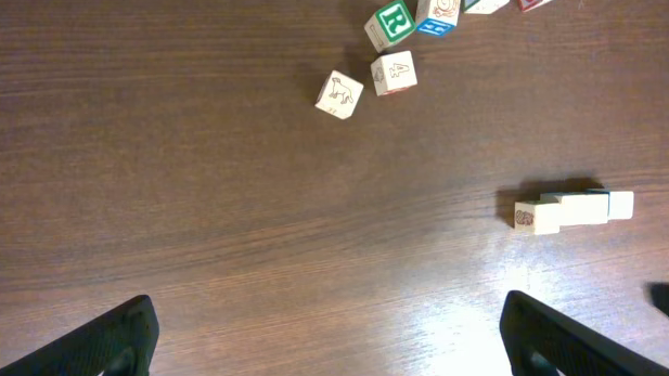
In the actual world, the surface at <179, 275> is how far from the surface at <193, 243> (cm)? They're about 3.2 centimetres apart.
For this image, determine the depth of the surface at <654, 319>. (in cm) About 43.3 centimetres.
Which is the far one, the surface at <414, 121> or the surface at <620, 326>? It would be the surface at <620, 326>.
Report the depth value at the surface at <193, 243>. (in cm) It's 31.4 centimetres away.
